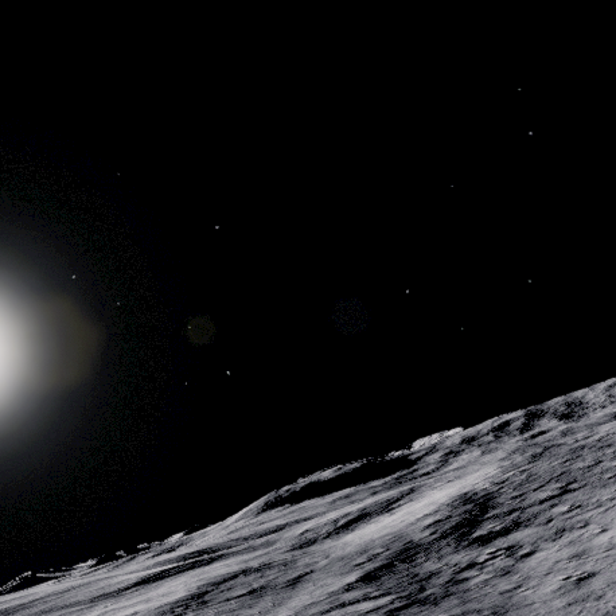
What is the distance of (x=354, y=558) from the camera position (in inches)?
1025

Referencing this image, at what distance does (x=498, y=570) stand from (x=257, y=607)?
11.6m

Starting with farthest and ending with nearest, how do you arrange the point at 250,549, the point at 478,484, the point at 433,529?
the point at 250,549, the point at 478,484, the point at 433,529

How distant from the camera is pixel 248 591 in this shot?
24.8m

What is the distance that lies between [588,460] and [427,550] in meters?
16.3

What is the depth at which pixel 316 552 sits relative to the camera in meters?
33.1

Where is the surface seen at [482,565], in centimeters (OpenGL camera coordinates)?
(720, -1106, -1864)

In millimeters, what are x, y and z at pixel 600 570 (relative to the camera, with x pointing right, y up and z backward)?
(9212, -8548, -14502)

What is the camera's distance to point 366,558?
2524 centimetres

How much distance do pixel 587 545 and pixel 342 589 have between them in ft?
34.4

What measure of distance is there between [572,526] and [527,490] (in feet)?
32.0

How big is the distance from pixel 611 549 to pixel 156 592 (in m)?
31.8

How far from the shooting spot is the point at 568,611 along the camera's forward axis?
12.1 metres

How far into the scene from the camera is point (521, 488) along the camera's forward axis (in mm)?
30511

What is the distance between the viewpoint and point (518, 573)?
54.2 feet

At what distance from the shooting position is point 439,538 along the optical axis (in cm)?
2493

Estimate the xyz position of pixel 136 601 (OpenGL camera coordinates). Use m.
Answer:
(-13.32, -22.74, -30.74)

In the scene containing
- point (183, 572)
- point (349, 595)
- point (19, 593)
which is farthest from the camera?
point (19, 593)

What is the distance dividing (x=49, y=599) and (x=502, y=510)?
175ft

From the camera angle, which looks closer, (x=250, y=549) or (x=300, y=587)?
(x=300, y=587)

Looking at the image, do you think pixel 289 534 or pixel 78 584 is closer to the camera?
pixel 289 534

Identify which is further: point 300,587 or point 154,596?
point 154,596

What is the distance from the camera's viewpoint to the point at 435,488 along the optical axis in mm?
46285
